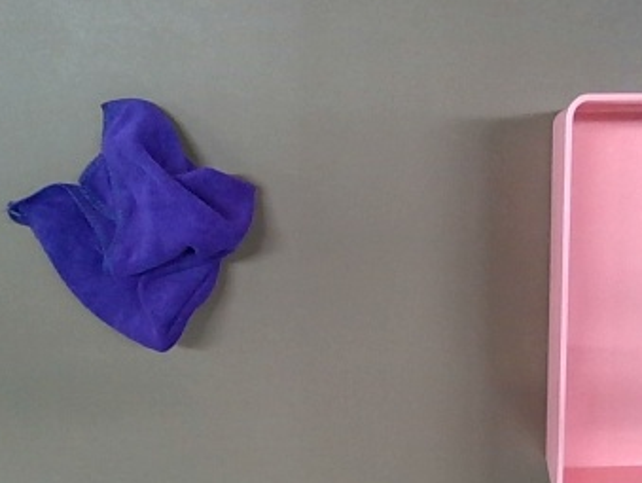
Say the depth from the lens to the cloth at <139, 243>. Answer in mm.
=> It's about 569mm away.
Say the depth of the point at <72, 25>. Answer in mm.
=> It's about 592mm away.
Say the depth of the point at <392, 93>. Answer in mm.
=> It's about 569mm away.
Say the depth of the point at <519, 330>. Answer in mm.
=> It's about 587mm away.
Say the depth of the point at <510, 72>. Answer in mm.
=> It's about 554mm away.
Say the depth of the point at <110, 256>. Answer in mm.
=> It's about 584mm away.
